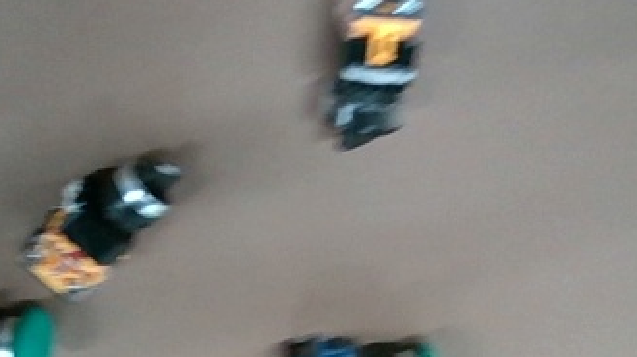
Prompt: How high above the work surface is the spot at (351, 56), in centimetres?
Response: 3.2

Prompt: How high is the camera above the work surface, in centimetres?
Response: 31.8

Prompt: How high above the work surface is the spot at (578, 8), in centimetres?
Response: 0.0

